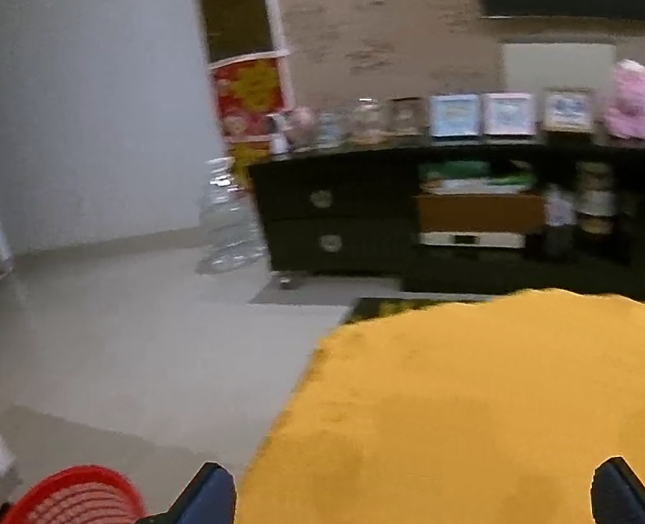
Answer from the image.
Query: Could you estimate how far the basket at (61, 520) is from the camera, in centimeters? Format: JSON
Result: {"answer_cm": 39.0}
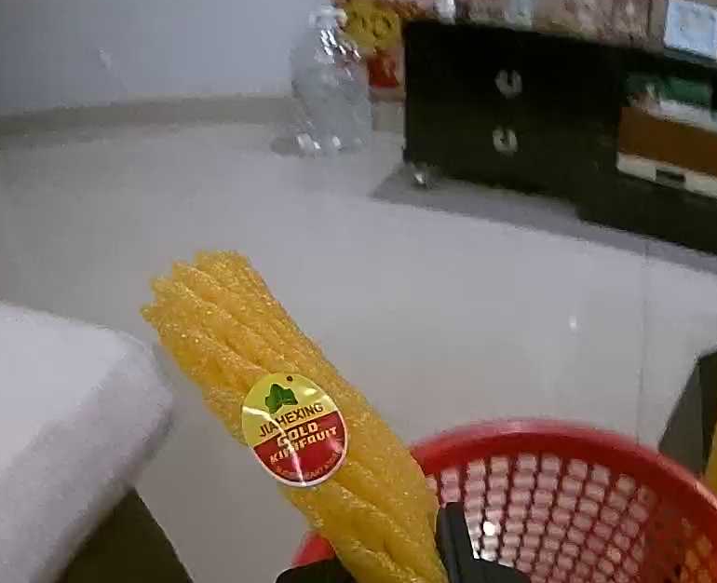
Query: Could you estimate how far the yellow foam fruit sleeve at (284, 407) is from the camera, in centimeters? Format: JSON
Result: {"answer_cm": 8.8}
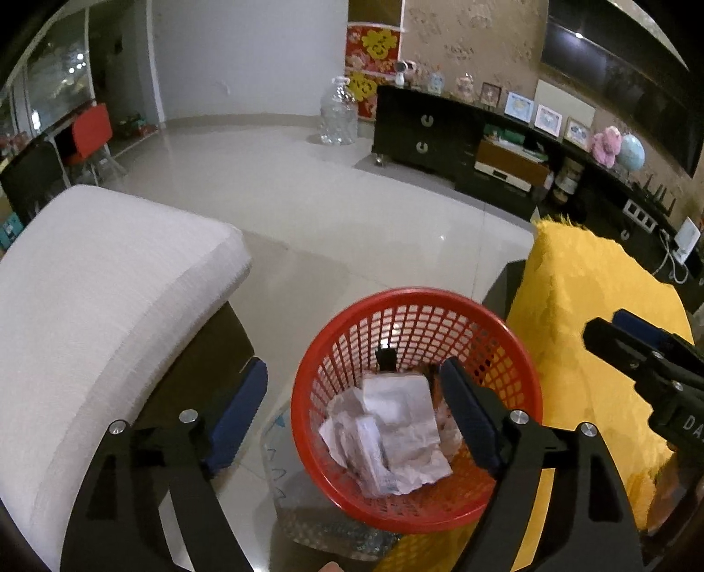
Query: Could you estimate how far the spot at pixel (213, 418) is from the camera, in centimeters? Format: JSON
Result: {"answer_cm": 7.1}
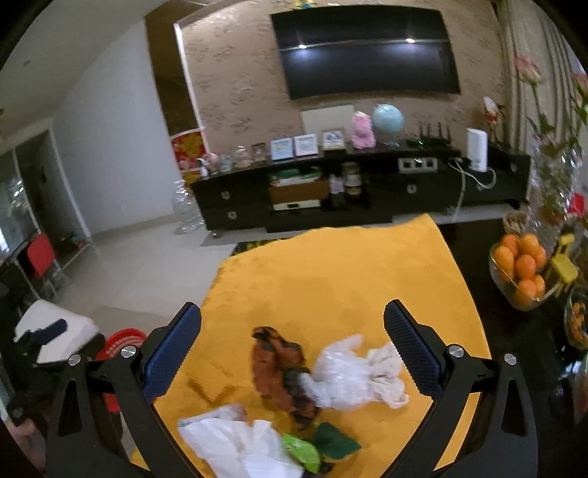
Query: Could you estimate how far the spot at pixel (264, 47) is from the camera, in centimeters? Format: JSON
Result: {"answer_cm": 112.2}
